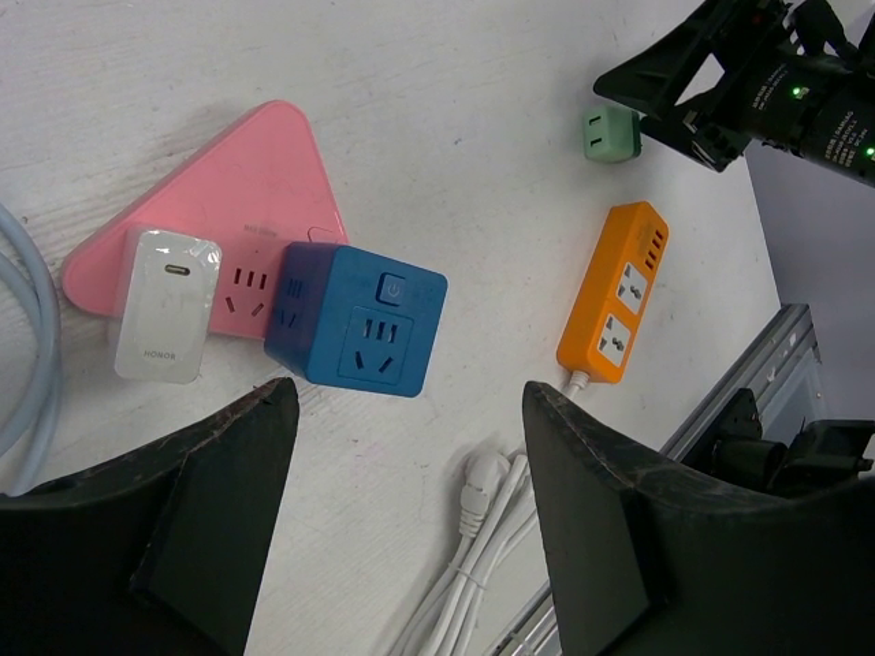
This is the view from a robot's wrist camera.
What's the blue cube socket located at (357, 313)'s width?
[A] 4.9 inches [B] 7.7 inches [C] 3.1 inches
[C] 3.1 inches

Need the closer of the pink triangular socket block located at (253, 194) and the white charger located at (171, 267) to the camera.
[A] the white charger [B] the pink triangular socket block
[A] the white charger

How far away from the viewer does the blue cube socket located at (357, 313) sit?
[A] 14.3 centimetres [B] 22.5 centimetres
[B] 22.5 centimetres

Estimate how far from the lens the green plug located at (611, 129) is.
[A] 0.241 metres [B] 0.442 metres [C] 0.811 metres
[B] 0.442 metres

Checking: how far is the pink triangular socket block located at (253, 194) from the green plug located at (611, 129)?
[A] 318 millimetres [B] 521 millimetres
[A] 318 millimetres

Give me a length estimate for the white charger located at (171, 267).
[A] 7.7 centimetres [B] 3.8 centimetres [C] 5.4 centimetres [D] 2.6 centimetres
[C] 5.4 centimetres

